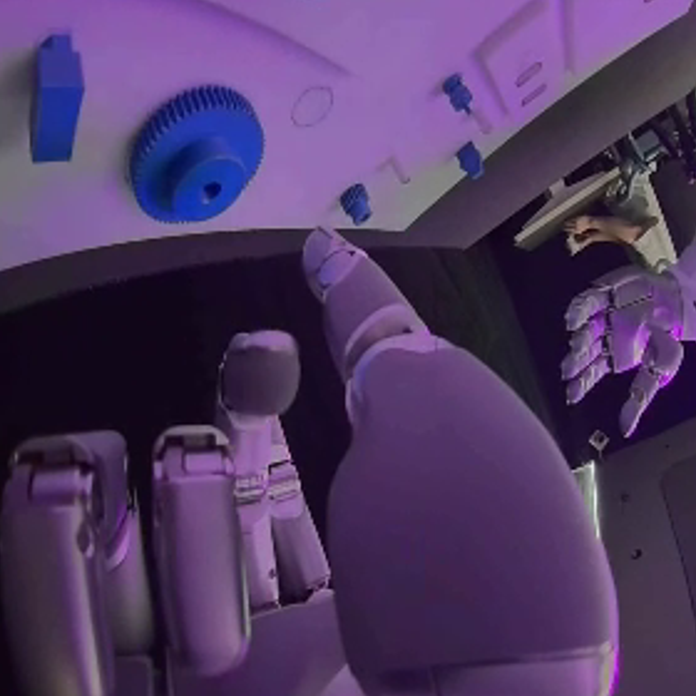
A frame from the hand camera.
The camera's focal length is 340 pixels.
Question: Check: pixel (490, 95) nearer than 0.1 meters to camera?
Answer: no

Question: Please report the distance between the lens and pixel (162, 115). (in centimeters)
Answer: 10.7

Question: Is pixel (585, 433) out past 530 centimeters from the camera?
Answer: no

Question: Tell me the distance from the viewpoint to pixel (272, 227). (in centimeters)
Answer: 23.7

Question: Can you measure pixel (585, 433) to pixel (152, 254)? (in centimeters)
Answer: 283.7

